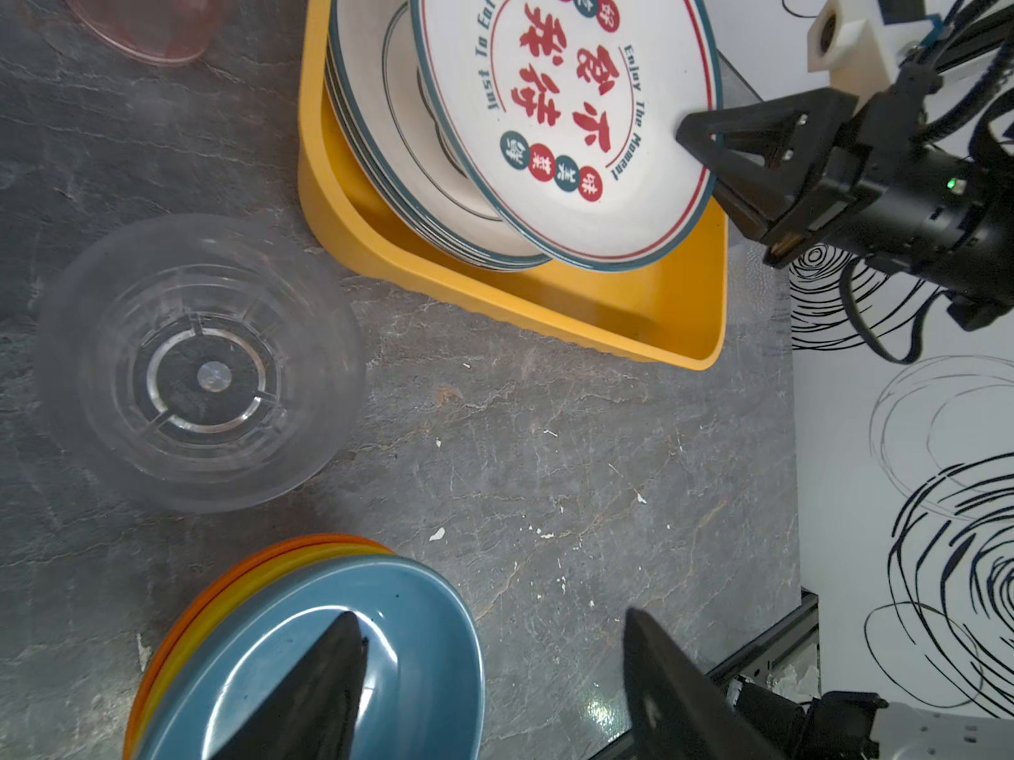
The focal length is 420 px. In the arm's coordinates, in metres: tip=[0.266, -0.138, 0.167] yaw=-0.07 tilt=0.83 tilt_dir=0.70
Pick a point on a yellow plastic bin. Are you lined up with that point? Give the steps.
Yellow plastic bin: at (646, 315)
Where the gripper would land if lowered straight down: (366, 554)
Gap right in the image ≈ 0.305 m
Gap up in the image ≈ 0.137 m
Image right, in the arm's axes = (cos(yaw), sin(yaw)) = (cos(-0.07), sin(-0.07)) = (0.998, -0.070)
Image up, in the arm's axes = (-sin(yaw), cos(yaw)) = (0.070, 0.998)
Move = gap right · image right + gap up · image up = 0.305 · (0.998, -0.070) + 0.137 · (0.070, 0.998) = (0.314, 0.115) m
Goal = tip + move = (0.266, -0.138) + (0.314, 0.115) = (0.580, -0.023) m
Distance to move = √(0.314² + 0.115²) = 0.334 m
Lined up (within 0.02 m)? 0.334 ≥ 0.02, so no
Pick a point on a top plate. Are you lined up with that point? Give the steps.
Top plate: at (565, 88)
Where the gripper would land if lowered straight down: (366, 554)
Gap right in the image ≈ 0.107 m
Gap up in the image ≈ 0.212 m
Image right, in the arm's axes = (cos(yaw), sin(yaw)) = (cos(-0.07), sin(-0.07)) = (0.998, -0.070)
Image up, in the arm's axes = (-sin(yaw), cos(yaw)) = (0.070, 0.998)
Move = gap right · image right + gap up · image up = 0.107 · (0.998, -0.070) + 0.212 · (0.070, 0.998) = (0.122, 0.204) m
Goal = tip + move = (0.266, -0.138) + (0.122, 0.204) = (0.388, 0.066) m
Distance to move = √(0.122² + 0.204²) = 0.238 m
Lined up (within 0.02 m)? 0.238 ≥ 0.02, so no
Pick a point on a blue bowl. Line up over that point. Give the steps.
Blue bowl: at (421, 698)
Where the gripper would land if lowered straight down: (366, 554)
Gap right in the image ≈ 0.036 m
Gap up in the image ≈ -0.071 m
Image right, in the arm's axes = (cos(yaw), sin(yaw)) = (cos(-0.07), sin(-0.07)) = (0.998, -0.070)
Image up, in the arm's axes = (-sin(yaw), cos(yaw)) = (0.070, 0.998)
Move = gap right · image right + gap up · image up = 0.036 · (0.998, -0.070) + (-0.071) · (0.070, 0.998) = (0.031, -0.073) m
Goal = tip + move = (0.266, -0.138) + (0.031, -0.073) = (0.297, -0.211) m
Distance to move = √(0.031² + (-0.073)²) = 0.079 m
Already lined up (within 0.02 m)? 0.079 ≥ 0.02, so no
